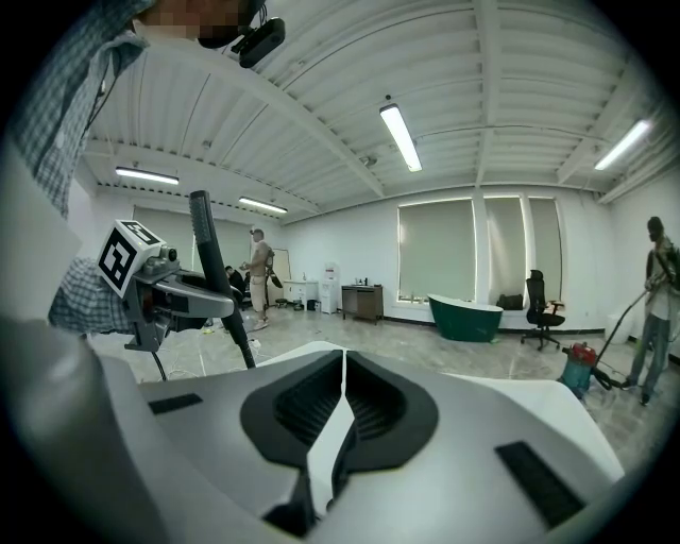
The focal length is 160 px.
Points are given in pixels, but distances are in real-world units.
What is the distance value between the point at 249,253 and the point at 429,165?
5482mm

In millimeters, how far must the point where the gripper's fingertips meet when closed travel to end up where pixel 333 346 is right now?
1052

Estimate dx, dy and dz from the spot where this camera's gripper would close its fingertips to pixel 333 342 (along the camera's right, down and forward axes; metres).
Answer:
(-0.133, 1.100, 2.244)

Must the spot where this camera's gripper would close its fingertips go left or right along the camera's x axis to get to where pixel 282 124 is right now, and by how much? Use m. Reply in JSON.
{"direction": "left", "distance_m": 0.779}

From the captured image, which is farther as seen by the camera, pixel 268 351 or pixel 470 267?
pixel 470 267

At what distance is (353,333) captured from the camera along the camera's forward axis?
2766mm

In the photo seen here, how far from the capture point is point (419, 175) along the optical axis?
9.057 feet

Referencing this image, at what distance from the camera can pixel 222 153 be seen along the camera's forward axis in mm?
1927

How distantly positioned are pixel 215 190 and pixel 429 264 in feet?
17.416

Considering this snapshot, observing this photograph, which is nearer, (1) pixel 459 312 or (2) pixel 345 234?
(1) pixel 459 312

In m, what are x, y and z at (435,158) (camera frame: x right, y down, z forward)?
(1.577, -1.862, 2.183)

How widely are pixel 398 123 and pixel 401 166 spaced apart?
1394mm

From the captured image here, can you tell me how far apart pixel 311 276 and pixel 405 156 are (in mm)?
3919

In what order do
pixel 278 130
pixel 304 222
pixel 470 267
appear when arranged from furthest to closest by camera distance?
pixel 304 222, pixel 470 267, pixel 278 130

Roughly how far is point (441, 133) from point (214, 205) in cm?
552.1

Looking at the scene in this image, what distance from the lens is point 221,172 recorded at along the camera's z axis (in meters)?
2.339

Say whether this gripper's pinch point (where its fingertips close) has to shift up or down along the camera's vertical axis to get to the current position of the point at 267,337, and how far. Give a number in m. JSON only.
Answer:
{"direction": "down", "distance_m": 1.079}

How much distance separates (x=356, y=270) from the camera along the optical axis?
13.211ft

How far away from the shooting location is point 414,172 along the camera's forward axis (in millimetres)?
2680

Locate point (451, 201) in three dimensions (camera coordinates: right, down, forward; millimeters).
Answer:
(2334, -1439, 2905)

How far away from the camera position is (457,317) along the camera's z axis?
7.072 feet

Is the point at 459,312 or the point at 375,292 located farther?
the point at 375,292

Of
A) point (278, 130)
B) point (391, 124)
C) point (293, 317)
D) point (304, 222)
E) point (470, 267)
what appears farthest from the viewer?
point (304, 222)

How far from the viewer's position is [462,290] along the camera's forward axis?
2786 mm

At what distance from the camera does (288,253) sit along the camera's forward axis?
5.463 meters

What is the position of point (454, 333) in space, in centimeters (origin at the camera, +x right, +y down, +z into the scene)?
(184.1, 106.5, 221.6)

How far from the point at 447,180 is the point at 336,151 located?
7.479 ft
